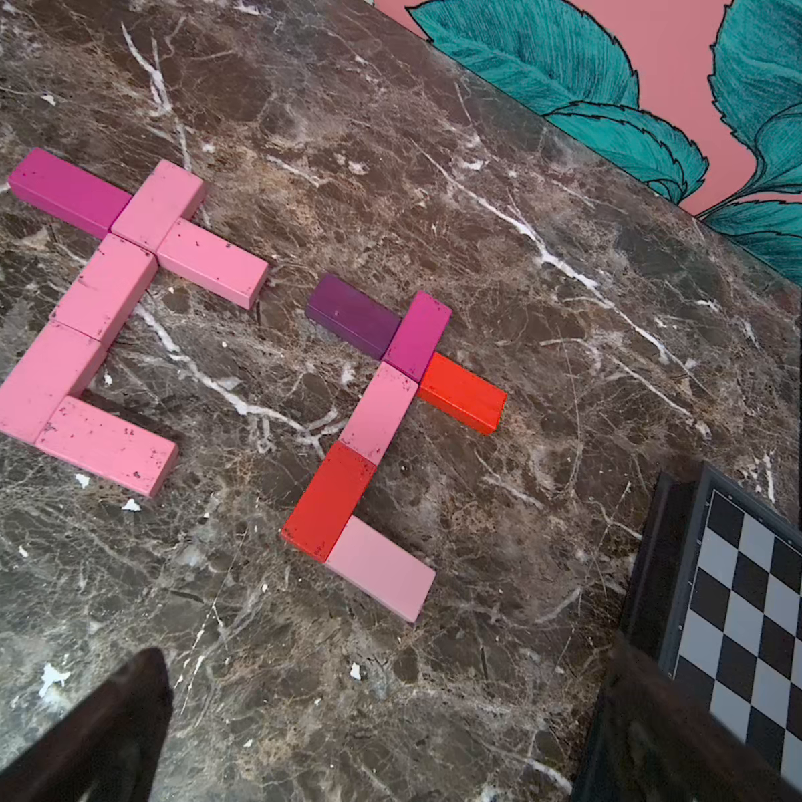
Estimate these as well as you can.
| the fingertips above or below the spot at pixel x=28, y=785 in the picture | above |
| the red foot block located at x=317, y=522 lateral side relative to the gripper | left |
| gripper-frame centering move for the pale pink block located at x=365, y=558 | 13 millimetres left, 98 millimetres down |
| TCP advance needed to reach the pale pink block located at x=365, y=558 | 134 millimetres |
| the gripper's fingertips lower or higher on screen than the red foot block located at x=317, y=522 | lower |
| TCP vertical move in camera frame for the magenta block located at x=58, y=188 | up |
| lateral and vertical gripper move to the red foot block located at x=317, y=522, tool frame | 40 millimetres left, 80 millimetres down |
